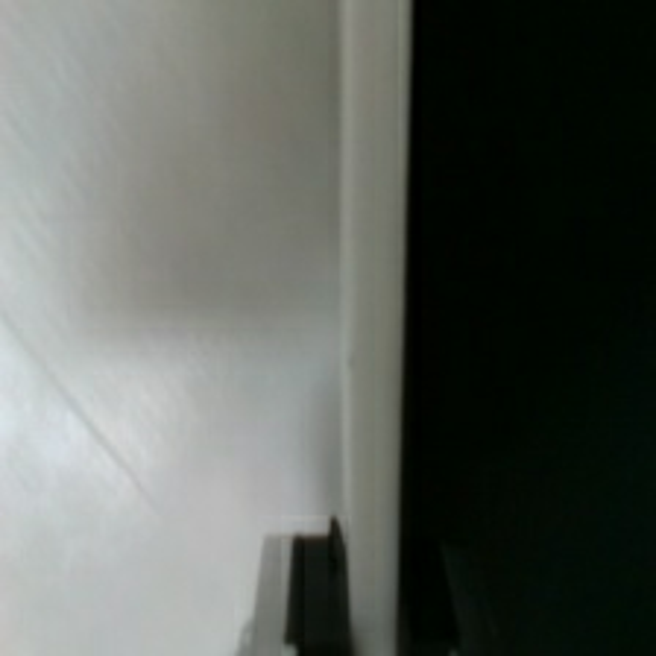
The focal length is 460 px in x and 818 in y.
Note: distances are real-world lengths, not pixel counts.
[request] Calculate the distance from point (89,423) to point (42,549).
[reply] 2.6 cm
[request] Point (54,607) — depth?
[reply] 12.5 cm
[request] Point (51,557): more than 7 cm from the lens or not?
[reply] Yep
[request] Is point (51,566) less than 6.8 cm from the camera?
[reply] Nope
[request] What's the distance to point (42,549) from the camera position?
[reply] 12.1 cm
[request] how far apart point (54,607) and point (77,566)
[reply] 1.1 cm
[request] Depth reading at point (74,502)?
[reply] 11.9 cm
